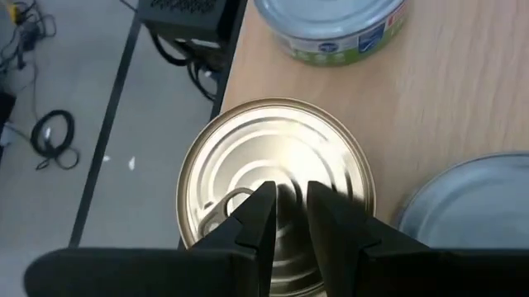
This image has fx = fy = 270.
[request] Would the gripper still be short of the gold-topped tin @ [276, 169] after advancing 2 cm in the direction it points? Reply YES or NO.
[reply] NO
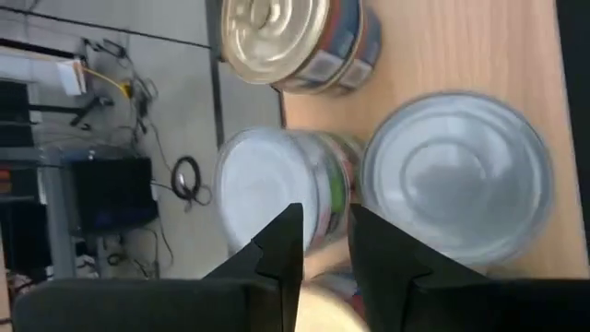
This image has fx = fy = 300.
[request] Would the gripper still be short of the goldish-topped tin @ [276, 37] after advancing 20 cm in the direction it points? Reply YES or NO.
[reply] NO
